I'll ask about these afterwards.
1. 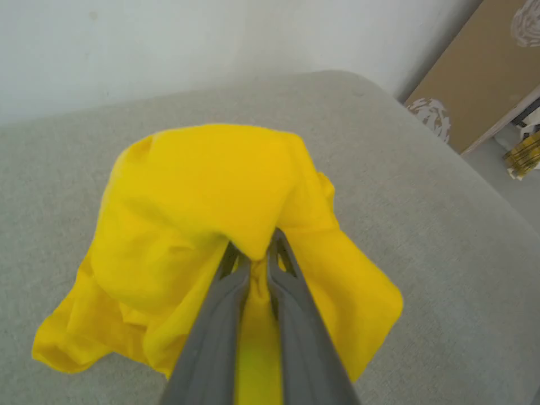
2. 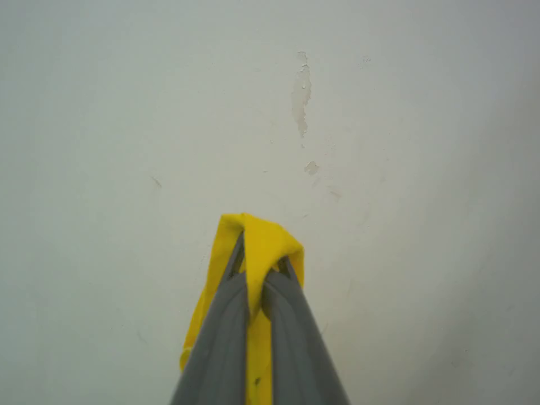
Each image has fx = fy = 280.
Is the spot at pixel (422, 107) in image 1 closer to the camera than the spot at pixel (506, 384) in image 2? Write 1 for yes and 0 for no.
0
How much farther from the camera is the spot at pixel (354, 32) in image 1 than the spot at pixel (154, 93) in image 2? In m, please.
0.256 m.
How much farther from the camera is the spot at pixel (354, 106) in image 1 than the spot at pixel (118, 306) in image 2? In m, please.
0.067 m.
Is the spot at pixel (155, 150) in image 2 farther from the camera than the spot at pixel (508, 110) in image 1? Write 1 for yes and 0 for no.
0
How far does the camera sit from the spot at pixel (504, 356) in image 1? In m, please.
About 0.256 m.
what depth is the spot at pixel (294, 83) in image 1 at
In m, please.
About 0.414 m.
